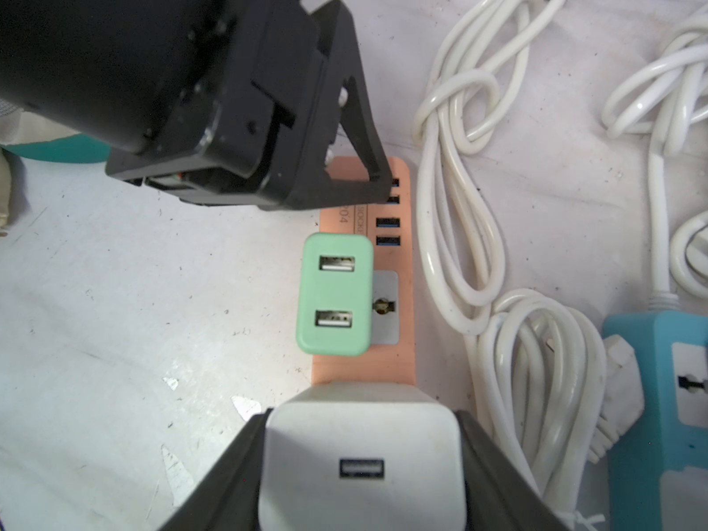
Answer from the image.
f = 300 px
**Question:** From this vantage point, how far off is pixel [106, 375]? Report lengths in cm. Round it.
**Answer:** 17 cm or so.

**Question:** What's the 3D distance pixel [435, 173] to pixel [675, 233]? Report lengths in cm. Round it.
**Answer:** Around 15 cm, point to point.

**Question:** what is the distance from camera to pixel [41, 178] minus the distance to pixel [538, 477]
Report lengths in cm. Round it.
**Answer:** Around 6 cm deeper.

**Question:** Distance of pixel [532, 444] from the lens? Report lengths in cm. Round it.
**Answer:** Depth: 14 cm.

